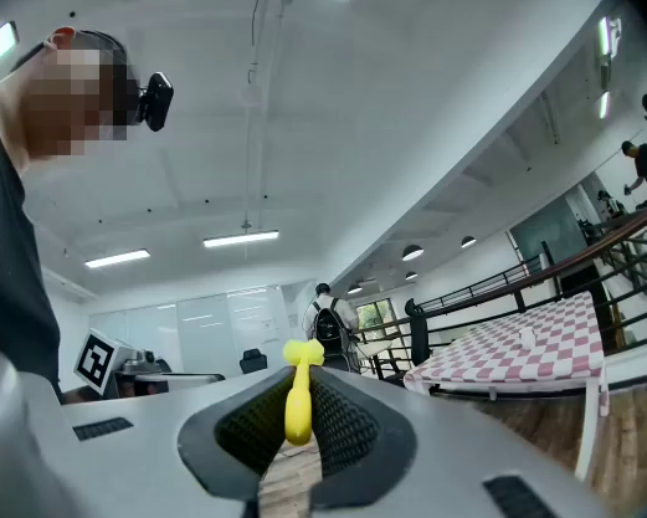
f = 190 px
How much distance separates the camera from pixel <167, 205> in meters?
2.55 metres
Checking: how far is pixel <355, 277> from my camera right now in meters?
6.89 metres
i need the depth for pixel <220, 172>
(Unit: meters)
2.51 metres
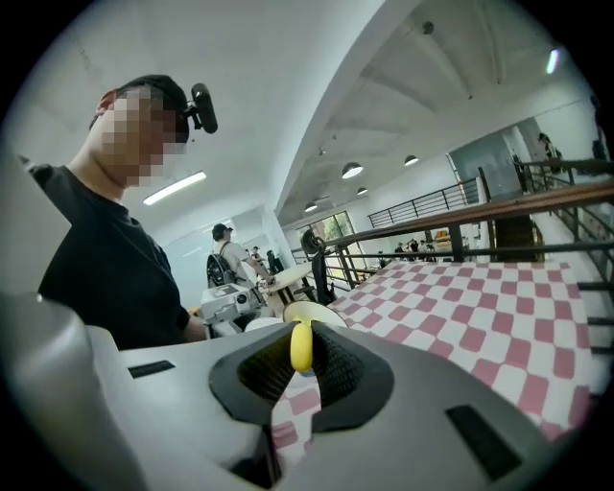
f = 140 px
How much distance separates the camera from pixel <366, 221> in meters?
7.72 metres
Checking: how far is pixel <300, 127> from my camera right now in meters?
1.25 metres
i need the depth for pixel <192, 244>
(Unit: meters)
2.86 metres
